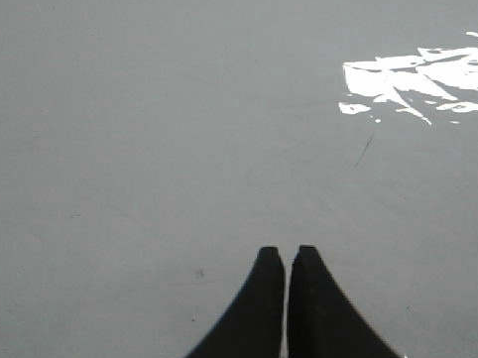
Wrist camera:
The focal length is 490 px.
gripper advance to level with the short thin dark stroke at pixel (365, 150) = 0.10m
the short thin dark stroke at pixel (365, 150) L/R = right
